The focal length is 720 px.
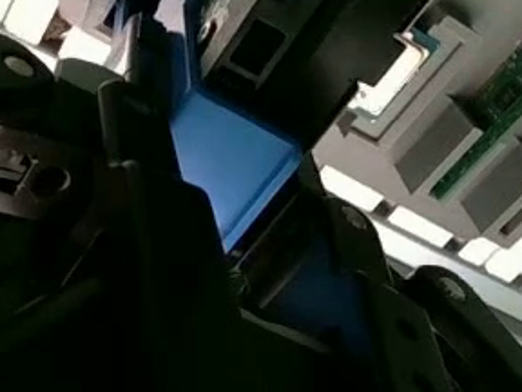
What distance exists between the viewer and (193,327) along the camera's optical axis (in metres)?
0.077

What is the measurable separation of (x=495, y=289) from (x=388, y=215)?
0.071 meters

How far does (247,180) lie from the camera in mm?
126

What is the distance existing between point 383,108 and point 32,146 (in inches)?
7.67

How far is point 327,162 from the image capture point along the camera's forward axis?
30.1 cm

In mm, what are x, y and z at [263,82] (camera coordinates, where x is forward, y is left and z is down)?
(120, 0, -19)

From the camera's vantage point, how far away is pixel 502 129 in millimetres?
278

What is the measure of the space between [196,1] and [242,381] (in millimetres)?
96

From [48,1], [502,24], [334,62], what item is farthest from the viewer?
[502,24]

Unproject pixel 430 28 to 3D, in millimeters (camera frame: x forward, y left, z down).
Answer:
(266, -60, -60)

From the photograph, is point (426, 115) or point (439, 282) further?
point (426, 115)

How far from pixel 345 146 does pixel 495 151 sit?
0.182 feet

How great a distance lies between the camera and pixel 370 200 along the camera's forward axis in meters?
0.322

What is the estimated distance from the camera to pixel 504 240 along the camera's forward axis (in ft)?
1.010

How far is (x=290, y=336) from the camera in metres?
0.097

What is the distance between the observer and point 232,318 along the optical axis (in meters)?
0.083

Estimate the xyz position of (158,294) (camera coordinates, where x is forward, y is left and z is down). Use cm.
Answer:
(7.8, 1.1, 1.1)

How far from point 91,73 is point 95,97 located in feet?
0.035

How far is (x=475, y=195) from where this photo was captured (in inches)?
12.34

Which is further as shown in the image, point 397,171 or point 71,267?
point 397,171

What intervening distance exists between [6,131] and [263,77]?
4.4cm

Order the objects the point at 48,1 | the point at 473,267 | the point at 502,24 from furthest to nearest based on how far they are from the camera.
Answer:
the point at 473,267
the point at 502,24
the point at 48,1

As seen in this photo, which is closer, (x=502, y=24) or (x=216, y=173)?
(x=216, y=173)
